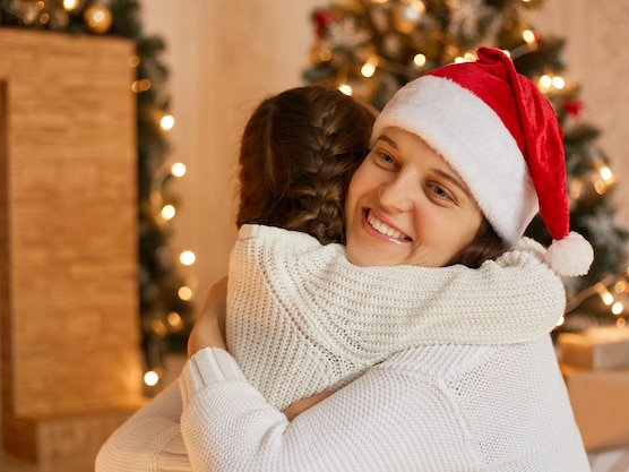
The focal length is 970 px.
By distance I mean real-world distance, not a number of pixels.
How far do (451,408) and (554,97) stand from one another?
2.65 meters

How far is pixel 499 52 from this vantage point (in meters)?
1.49

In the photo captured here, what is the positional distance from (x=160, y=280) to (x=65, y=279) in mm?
516

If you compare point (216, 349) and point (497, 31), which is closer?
point (216, 349)

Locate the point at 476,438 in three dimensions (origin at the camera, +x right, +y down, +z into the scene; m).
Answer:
(0.20, 0.25, 1.21)

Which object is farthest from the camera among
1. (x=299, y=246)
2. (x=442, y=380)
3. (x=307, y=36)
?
(x=307, y=36)

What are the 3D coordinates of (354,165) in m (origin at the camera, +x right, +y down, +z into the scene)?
(0.07, -0.12, 1.59)

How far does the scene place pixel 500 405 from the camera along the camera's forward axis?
123cm

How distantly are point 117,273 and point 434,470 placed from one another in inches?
109

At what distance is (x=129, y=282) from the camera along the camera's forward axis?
3.82 meters

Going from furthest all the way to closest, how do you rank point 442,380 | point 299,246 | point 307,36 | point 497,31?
1. point 307,36
2. point 497,31
3. point 299,246
4. point 442,380

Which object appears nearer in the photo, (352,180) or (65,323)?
(352,180)

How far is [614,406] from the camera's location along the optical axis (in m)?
3.28

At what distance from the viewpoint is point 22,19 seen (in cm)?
363

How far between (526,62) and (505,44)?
0.35 feet

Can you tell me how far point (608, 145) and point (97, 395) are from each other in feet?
8.38

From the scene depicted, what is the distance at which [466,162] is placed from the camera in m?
1.35

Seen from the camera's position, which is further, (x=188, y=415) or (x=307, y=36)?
(x=307, y=36)

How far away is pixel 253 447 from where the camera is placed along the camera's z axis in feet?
3.84

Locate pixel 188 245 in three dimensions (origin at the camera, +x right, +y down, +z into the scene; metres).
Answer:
(-0.65, 0.05, 4.98)

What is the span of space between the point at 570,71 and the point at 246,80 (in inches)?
64.1

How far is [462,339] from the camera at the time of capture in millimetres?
1245

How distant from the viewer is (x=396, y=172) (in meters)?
1.41
